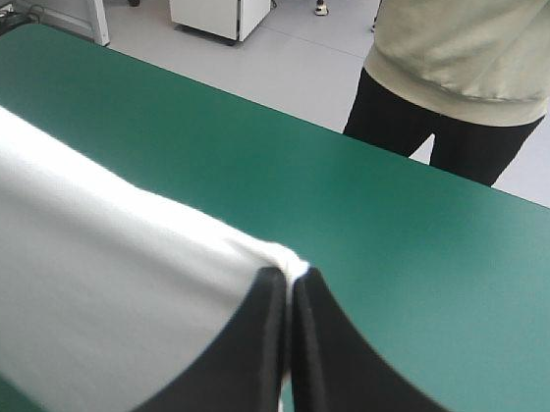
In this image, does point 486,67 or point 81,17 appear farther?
point 81,17

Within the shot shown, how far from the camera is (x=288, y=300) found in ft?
0.34

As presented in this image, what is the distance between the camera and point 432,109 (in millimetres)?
907

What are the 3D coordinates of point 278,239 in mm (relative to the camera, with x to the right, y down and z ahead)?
(5, 47, 685)

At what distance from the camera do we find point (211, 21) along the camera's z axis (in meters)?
2.30

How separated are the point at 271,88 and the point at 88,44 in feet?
4.17

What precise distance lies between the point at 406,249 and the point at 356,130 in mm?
481

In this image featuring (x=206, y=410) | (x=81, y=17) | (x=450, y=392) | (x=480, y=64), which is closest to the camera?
(x=206, y=410)

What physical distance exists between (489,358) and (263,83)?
5.929ft

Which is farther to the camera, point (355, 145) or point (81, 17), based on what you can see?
point (81, 17)

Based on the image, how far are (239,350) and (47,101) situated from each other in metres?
0.89

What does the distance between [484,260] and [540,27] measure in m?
0.37

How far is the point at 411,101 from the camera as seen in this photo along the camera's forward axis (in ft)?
3.03

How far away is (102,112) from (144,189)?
0.21 meters

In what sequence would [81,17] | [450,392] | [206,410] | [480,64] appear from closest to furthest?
[206,410] < [450,392] < [480,64] < [81,17]

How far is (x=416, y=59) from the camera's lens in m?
0.83

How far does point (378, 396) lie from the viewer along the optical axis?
0.228ft

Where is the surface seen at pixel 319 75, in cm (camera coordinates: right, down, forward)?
(21.5, -63.2, 230.1)

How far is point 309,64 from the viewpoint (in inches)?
92.81

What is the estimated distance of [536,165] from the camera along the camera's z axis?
1.94 metres

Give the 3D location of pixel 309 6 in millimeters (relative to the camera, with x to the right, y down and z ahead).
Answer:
(204, -1171, 2780)

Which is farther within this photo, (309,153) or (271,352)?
(309,153)

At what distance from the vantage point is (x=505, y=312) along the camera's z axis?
0.63m
